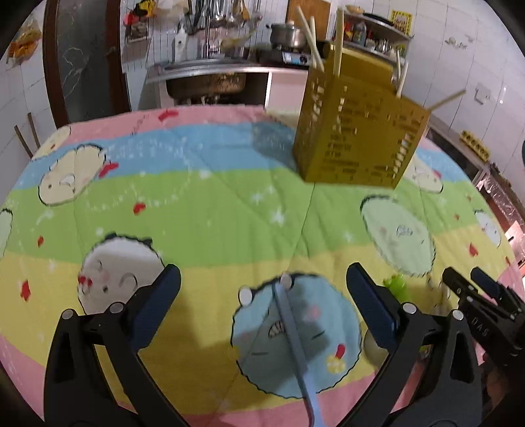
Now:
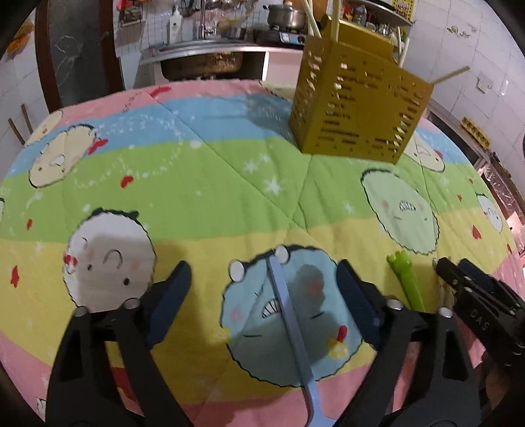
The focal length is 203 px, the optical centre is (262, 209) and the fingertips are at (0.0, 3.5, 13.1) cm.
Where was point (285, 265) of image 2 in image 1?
[289, 291]
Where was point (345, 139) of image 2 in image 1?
[346, 168]
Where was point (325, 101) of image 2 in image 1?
[327, 132]
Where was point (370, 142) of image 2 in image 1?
[370, 170]
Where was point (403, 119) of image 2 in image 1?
[401, 145]
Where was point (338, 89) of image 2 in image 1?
[339, 122]
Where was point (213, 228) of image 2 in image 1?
[223, 256]
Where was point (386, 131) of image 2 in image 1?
[385, 158]
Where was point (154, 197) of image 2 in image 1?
[167, 226]
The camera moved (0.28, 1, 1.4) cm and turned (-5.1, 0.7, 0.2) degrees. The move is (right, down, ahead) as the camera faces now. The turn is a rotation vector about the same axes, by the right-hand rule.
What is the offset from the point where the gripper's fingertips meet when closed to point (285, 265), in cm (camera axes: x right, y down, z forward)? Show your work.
Match in image 1: (289, 291)
Lens distortion: small
Without the rotation = (289, 291) rotated by (5.1, -0.7, -0.2) degrees = (286, 270)
Disparity in y = 270 − 265 = 5 px, too small to triangulate
Depth ≈ 13.3 cm
Right of the camera ≈ 1.6 cm
Down from the camera ≈ 3.8 cm
From the fingertips = (right, down, depth) − fingertips = (1.6, 3.8, 13.3) − (0.0, 3.5, 13.1) = (1.6, 0.3, 0.2) cm
Is that point where the fingertips would close? yes
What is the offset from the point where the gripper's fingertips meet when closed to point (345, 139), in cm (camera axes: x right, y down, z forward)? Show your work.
Match in image 1: (346, 168)
Lens distortion: too large to triangulate
Depth ≈ 20.3 cm
Right of the camera ≈ 9.2 cm
Down from the camera ≈ -7.7 cm
From the fingertips = (right, down, depth) − fingertips = (9.2, -7.7, 20.3) − (0.0, 3.5, 13.1) = (9.2, -11.2, 7.2) cm
Is that point where the fingertips would close? no
